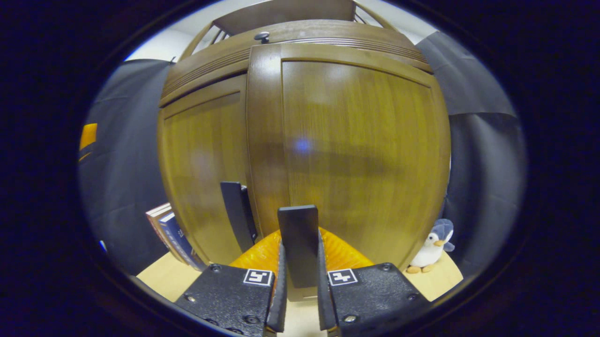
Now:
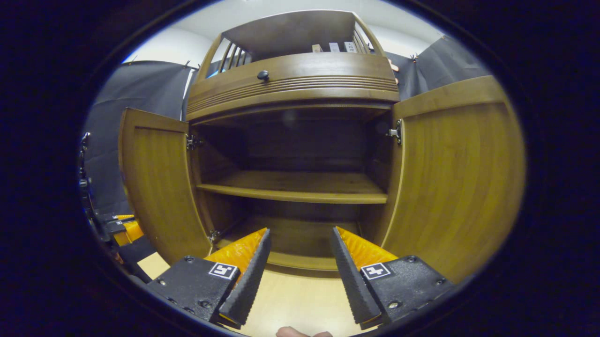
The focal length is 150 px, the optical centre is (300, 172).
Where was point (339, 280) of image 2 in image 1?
hidden
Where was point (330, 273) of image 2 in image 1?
hidden
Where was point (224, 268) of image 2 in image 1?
on the gripper
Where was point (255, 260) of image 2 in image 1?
on the gripper
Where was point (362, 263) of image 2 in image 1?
on the gripper
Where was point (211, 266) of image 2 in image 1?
on the gripper
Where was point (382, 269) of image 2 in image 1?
on the gripper
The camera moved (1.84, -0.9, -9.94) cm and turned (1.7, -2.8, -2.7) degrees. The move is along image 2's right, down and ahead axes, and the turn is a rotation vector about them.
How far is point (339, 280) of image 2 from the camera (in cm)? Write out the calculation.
In image 1: hidden, so can't triangulate
Depth ≈ 40.1 cm
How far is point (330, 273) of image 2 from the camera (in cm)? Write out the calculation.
In image 1: hidden, so can't triangulate
Depth ≈ 43.4 cm
